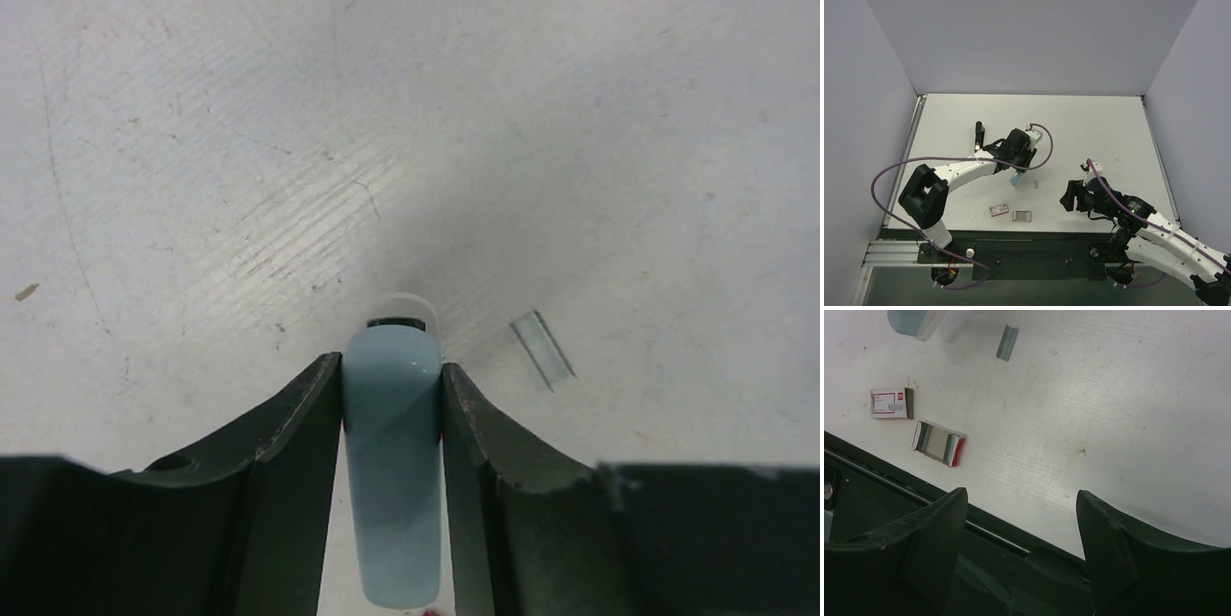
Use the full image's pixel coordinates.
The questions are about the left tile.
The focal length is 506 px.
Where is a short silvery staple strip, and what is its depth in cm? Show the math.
Position in the image: (543, 348)
Edges: (523, 316), (561, 379)
Size in the image = √((561 − 523)² + (379 − 316)²) = 74 px
Real size ≈ 3.5 cm
Depth = focal length × real size ÷ size in the image = 506 × 3.5 ÷ 74 = 23.9 cm
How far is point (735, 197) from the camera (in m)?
0.217
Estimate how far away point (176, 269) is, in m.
0.220
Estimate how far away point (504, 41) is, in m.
0.205
